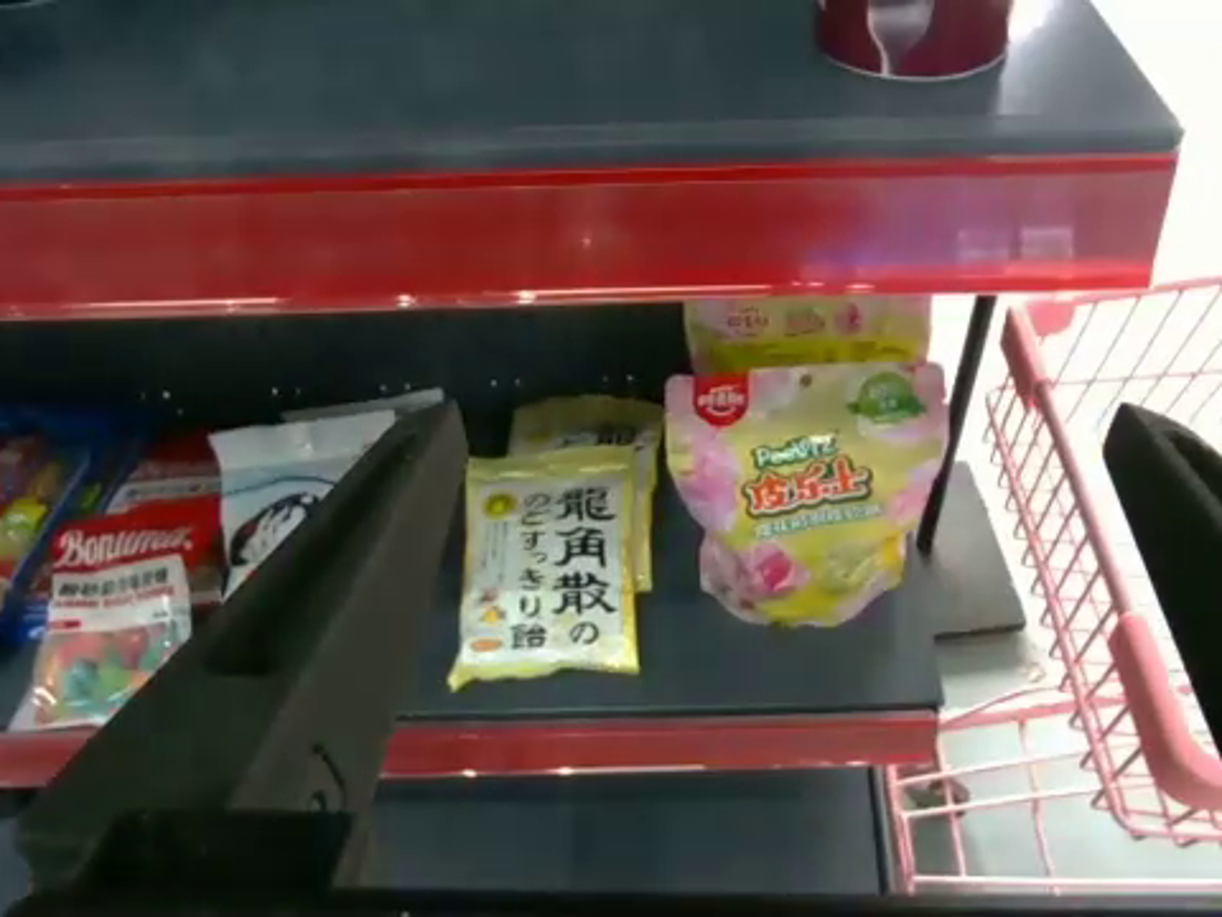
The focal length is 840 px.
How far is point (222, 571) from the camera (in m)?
0.617
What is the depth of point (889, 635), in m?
0.627
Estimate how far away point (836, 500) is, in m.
0.539
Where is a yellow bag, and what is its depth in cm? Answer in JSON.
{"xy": [548, 589], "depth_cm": 61.1}
